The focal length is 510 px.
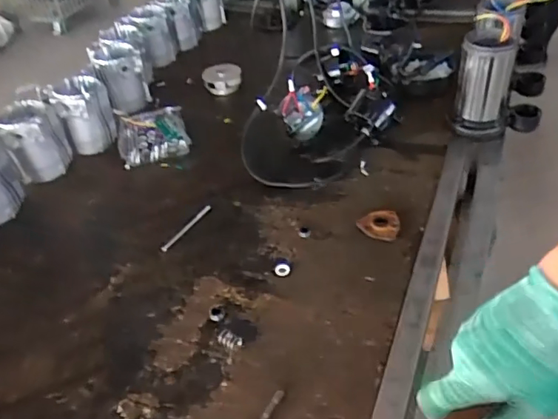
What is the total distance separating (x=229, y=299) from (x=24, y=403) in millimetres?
300

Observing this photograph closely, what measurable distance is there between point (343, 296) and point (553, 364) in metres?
0.403

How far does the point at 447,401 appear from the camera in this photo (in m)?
0.358

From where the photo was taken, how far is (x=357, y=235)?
823 mm

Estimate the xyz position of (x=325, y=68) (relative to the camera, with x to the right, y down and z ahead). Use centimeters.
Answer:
(10.6, -31.9, 114.8)

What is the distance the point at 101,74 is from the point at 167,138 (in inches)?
9.25

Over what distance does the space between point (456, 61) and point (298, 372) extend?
2.662 feet

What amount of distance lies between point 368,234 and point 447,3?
1002 millimetres

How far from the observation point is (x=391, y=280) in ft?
2.430

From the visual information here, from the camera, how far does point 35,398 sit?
669 millimetres

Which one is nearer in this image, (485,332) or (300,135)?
(485,332)

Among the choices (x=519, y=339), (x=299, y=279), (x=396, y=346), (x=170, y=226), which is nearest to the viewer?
(x=519, y=339)

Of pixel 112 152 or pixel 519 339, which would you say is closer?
pixel 519 339

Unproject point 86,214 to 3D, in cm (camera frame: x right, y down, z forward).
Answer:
(-36.0, 0.9, 94.7)

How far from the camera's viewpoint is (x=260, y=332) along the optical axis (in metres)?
0.705

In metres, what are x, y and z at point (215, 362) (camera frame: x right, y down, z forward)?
(-0.084, 0.204, 0.677)

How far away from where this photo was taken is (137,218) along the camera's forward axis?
933mm

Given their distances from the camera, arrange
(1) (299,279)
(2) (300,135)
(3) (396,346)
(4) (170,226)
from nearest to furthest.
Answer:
1. (3) (396,346)
2. (1) (299,279)
3. (4) (170,226)
4. (2) (300,135)

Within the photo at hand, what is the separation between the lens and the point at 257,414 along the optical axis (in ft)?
2.036

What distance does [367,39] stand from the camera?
1233mm

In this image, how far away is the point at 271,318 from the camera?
719mm

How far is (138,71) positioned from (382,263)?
0.753m

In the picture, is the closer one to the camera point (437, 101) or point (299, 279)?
point (299, 279)
